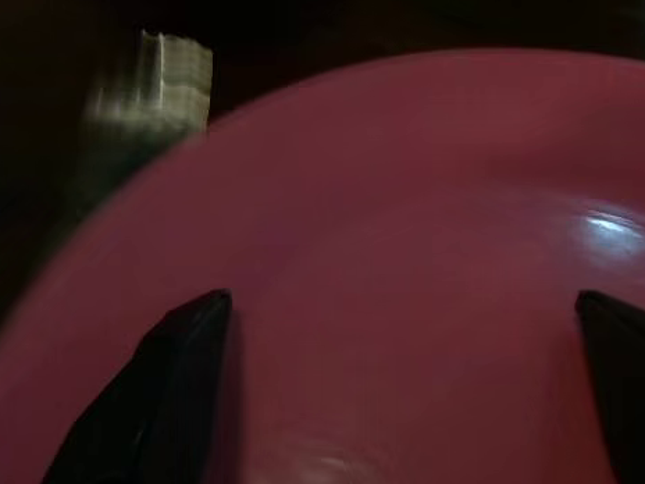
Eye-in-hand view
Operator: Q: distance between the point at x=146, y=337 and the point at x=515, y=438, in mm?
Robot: About 60 mm apart.
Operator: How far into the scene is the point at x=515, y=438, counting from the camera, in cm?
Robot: Depth: 9.0 cm.
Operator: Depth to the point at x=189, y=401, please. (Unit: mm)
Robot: Roughly 81 mm from the viewpoint.
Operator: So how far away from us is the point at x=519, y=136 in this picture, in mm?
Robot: I'd estimate 113 mm.
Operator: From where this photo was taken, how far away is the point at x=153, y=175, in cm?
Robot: Its depth is about 10.3 cm.
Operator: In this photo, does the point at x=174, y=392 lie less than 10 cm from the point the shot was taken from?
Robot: yes
